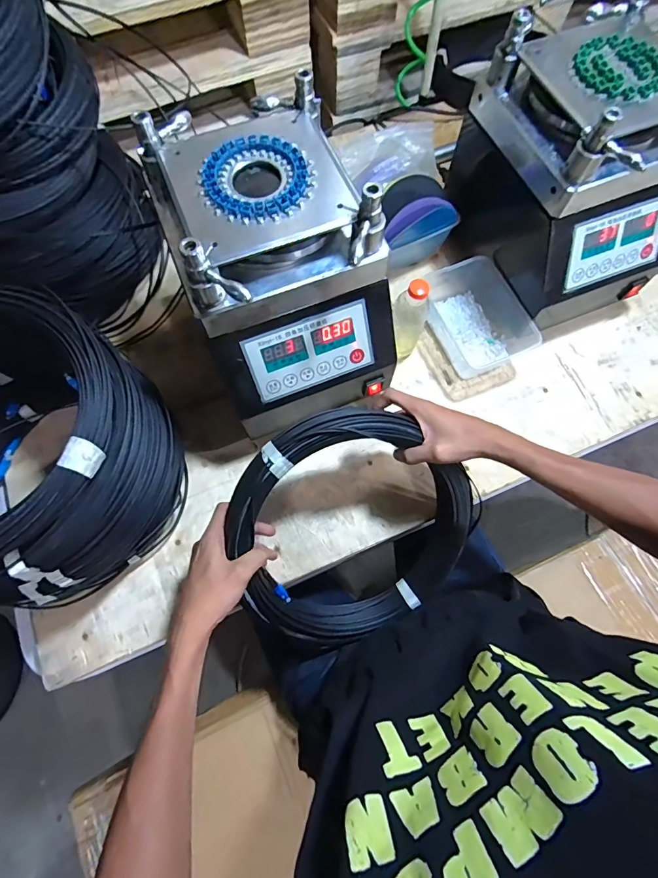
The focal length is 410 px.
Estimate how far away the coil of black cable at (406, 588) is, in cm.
51.4
